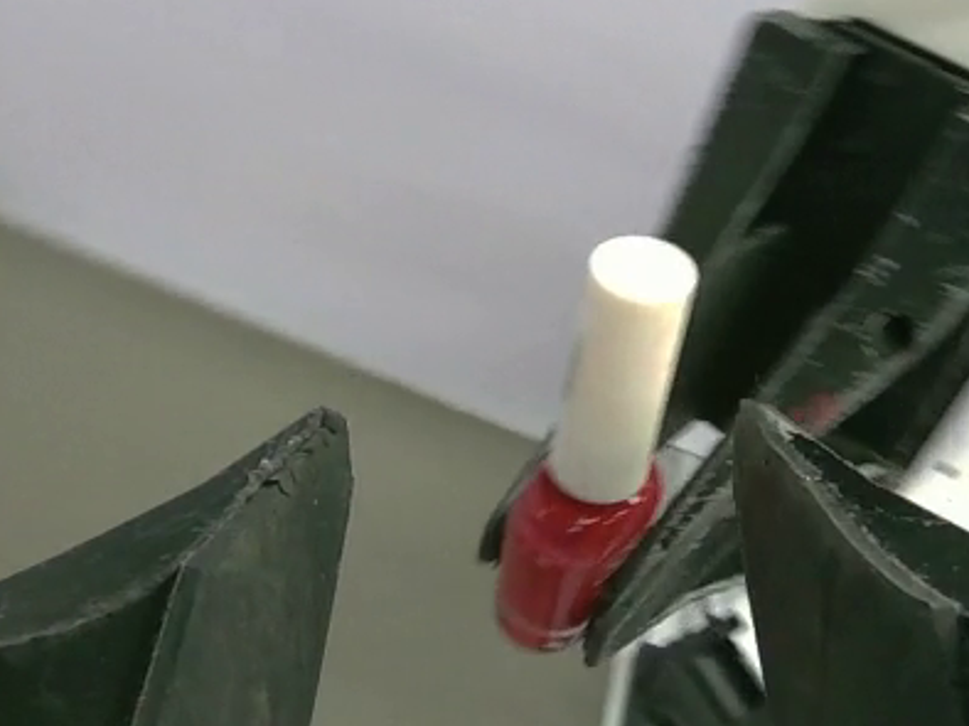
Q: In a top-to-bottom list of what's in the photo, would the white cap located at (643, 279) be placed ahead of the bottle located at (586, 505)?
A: Yes
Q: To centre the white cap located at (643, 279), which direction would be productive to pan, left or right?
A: Right
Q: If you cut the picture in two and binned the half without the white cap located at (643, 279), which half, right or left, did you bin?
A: Left
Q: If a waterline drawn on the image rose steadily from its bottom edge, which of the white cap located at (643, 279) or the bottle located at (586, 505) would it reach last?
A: The white cap
